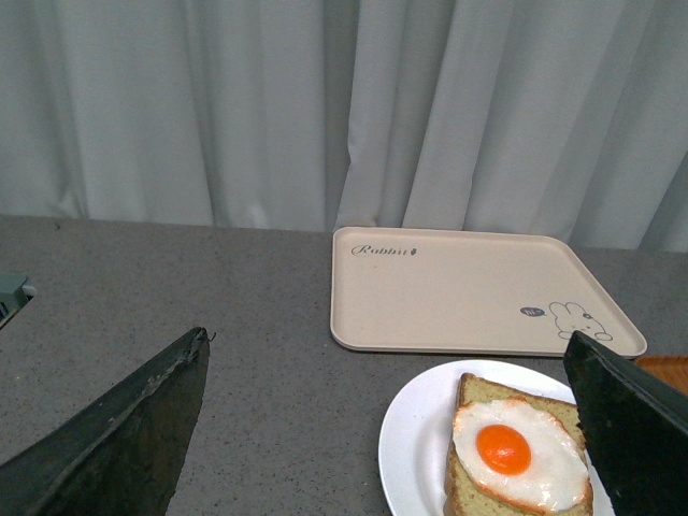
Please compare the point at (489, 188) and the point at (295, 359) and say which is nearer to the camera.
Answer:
The point at (295, 359).
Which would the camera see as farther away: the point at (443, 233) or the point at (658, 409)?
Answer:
The point at (443, 233).
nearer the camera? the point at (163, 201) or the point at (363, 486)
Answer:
The point at (363, 486).
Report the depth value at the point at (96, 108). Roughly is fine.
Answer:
~0.59 m.
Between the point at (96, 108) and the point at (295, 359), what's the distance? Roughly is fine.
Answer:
~0.45 m.
